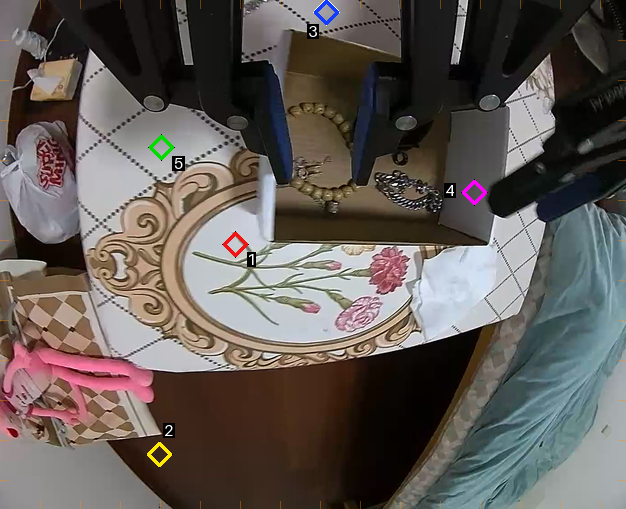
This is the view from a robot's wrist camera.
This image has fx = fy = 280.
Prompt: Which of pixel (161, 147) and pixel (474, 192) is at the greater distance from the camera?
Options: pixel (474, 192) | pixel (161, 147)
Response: pixel (474, 192)

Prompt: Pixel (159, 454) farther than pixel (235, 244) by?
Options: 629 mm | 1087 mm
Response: 629 mm

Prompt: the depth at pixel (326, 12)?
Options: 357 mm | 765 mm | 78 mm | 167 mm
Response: 167 mm

